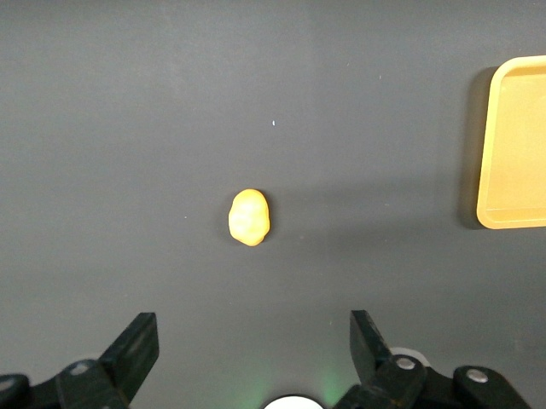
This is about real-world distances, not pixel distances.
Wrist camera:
How far is pixel (411,81) away from pixel (479,38)? Tell me briefly.
The Euclidean distance from pixel (411,81) to pixel (479,38) measures 0.112 metres.
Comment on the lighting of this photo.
Fairly even, with soft shadows.
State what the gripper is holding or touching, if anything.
The gripper isn't holding anything.
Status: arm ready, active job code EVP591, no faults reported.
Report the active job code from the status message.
The active job code is EVP591.
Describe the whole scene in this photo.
A small, lumpy yellow object sits near the middle of a plain grey surface, with part of a yellow tray at the right edge. Two black gripper fingers reach in from the bottom corners, and part of a round white object shows between them at the bottom edge.
